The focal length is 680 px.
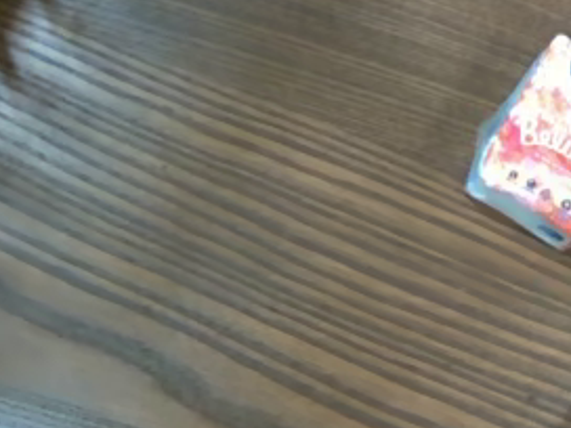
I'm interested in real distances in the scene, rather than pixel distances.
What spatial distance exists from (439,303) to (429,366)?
0.028 metres

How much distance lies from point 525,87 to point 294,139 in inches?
3.95

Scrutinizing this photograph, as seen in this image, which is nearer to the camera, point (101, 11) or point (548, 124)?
point (548, 124)

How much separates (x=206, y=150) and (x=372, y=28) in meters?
0.092

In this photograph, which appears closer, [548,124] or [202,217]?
[548,124]

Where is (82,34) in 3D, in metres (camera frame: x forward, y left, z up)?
(0.313, 0.087, 0.077)

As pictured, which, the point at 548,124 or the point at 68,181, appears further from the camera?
the point at 68,181

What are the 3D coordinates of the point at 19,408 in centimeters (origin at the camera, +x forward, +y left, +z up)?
(29.4, 11.3, -8.4)

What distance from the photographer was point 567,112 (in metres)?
0.278

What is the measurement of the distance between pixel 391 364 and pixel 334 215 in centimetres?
7.0

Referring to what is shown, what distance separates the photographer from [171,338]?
29.7cm

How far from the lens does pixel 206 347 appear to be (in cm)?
29.6

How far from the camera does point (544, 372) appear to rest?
29.3cm

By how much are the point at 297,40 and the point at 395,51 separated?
0.044 metres

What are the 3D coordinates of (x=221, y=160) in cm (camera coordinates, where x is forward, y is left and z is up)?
(30.6, 2.7, 2.3)

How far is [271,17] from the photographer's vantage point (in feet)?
1.028

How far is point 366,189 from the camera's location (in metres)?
0.304

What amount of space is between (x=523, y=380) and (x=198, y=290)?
15.0cm

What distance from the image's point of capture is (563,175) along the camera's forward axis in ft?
0.899

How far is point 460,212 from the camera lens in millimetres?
302

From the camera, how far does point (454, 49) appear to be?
12.26 inches
